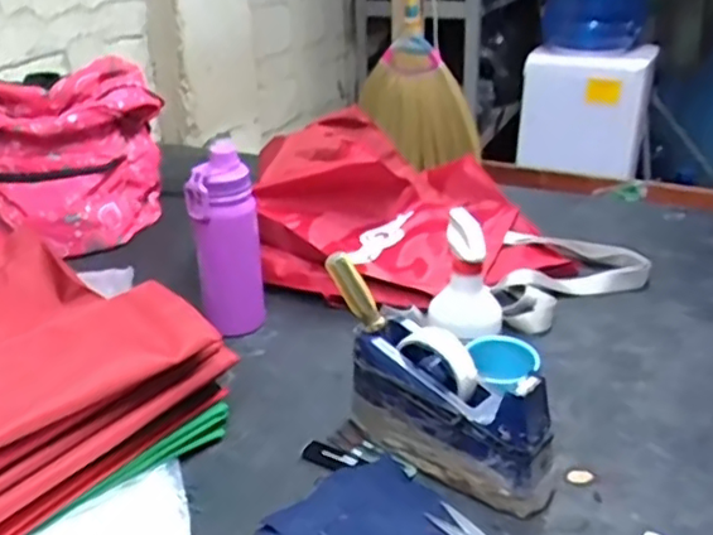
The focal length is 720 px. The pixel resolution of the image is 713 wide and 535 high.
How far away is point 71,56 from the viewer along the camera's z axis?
1.413 m

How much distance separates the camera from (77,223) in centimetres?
108.3

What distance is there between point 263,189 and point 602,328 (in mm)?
582

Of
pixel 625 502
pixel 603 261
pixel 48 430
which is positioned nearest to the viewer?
pixel 48 430

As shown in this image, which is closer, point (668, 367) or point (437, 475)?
point (437, 475)

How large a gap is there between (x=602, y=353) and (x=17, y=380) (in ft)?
2.087

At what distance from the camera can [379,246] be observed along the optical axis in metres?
1.079

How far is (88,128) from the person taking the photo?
105.1 centimetres

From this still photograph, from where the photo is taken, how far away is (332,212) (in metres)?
1.226

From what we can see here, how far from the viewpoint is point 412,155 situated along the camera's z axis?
2145 mm

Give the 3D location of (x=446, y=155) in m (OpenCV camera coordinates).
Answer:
(0.249, -0.312, 2.031)

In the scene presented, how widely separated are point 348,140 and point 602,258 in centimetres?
43.5

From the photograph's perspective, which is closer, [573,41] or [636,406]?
[636,406]

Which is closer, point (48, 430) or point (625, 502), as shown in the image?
point (48, 430)

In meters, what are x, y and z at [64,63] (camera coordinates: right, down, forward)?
(-0.576, -0.403, 1.397)

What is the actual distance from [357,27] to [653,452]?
6.293 ft

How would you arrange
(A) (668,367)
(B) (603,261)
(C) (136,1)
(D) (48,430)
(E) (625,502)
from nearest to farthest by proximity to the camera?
1. (D) (48,430)
2. (E) (625,502)
3. (A) (668,367)
4. (B) (603,261)
5. (C) (136,1)

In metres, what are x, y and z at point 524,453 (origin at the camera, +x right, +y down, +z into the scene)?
(0.140, 0.156, 0.615)

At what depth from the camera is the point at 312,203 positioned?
1.212 meters

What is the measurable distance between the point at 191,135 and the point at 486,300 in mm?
1110

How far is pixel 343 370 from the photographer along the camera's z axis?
0.835 metres

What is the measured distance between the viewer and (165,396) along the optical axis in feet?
2.221

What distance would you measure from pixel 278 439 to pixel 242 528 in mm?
126
